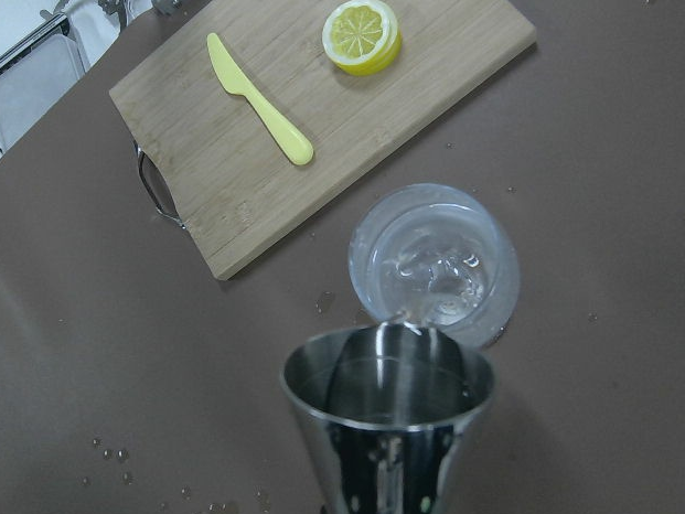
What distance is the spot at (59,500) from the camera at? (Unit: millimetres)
472 mm
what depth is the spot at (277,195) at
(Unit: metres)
0.436 m
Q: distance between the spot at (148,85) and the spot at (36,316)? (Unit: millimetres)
257 mm
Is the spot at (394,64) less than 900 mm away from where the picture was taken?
yes
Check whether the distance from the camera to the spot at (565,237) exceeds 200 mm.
yes
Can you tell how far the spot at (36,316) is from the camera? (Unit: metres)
0.517 m
